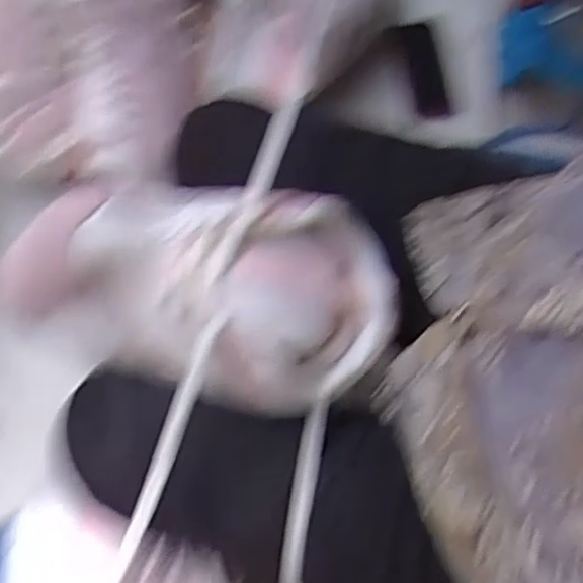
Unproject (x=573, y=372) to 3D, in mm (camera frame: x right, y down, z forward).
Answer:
(114, 33, 269)

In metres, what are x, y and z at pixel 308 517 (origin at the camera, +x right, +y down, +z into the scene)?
(0.011, 0.144, 0.432)

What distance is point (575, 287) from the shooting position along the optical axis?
0.918 feet

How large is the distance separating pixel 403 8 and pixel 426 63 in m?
0.097

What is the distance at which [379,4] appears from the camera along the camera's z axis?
981 mm

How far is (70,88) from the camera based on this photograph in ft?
3.035

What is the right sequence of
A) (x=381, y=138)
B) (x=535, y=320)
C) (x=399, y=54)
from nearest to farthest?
1. (x=535, y=320)
2. (x=381, y=138)
3. (x=399, y=54)

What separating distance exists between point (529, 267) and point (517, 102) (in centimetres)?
75.2

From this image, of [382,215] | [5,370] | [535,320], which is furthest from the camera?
[5,370]

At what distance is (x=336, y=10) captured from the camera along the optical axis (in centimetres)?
97.9

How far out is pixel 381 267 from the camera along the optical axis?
430mm

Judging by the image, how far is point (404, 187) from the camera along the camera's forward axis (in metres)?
0.543

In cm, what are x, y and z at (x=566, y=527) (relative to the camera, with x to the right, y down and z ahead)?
(10.4, 8.9, 25.4)

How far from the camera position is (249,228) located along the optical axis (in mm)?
406

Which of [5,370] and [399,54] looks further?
[399,54]

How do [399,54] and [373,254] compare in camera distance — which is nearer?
[373,254]

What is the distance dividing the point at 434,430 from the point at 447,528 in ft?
0.179

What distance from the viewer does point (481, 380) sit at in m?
0.306

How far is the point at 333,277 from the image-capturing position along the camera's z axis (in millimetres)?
423

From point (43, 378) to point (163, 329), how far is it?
1.888ft

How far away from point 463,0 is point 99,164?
63.1 centimetres

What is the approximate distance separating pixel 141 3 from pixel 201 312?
24.68 inches
